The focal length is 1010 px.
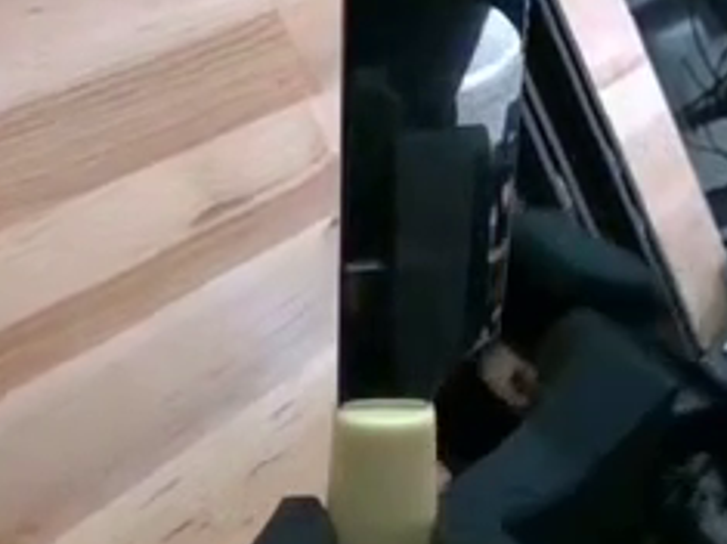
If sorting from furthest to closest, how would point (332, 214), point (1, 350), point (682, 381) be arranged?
point (332, 214), point (1, 350), point (682, 381)

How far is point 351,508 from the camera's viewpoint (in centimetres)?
9.8

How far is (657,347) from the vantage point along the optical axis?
174 millimetres

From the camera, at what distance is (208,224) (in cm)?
35.4

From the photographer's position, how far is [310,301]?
0.379 meters

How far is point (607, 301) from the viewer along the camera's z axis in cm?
18.6

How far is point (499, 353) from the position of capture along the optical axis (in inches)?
8.39

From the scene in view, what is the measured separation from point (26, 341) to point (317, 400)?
116 millimetres

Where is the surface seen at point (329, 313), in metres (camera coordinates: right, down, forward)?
(-0.013, 0.017, 0.385)

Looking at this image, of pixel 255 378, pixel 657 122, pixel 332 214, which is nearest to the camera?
pixel 255 378

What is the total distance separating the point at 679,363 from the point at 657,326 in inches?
0.64

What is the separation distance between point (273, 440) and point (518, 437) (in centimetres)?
20.2

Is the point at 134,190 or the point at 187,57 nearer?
the point at 134,190

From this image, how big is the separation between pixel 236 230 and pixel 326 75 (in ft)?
0.296

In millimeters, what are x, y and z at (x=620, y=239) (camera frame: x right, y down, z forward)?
(130, -15, 521)

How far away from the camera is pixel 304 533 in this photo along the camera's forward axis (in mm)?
94

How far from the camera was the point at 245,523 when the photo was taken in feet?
1.085

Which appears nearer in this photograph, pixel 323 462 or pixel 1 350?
pixel 1 350

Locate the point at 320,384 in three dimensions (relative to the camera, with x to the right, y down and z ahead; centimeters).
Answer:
(-1.6, 4.2, 37.1)

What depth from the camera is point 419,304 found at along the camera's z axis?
105 mm

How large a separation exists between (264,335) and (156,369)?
1.93 inches

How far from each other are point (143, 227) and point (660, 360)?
20.9cm

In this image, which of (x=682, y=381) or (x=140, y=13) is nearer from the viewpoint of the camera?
(x=682, y=381)
